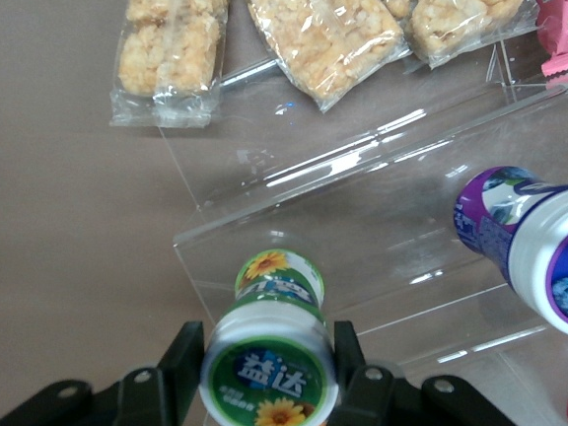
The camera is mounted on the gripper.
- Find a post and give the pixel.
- not in this picture
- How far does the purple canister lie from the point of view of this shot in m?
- 0.130m
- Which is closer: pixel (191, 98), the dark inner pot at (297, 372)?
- can't see any dark inner pot
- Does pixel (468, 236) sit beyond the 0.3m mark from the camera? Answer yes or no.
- no
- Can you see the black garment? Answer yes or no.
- no
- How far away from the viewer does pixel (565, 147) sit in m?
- 0.198m
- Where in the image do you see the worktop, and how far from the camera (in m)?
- (55, 166), 0.305m
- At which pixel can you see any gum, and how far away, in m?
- (268, 364), 0.142m
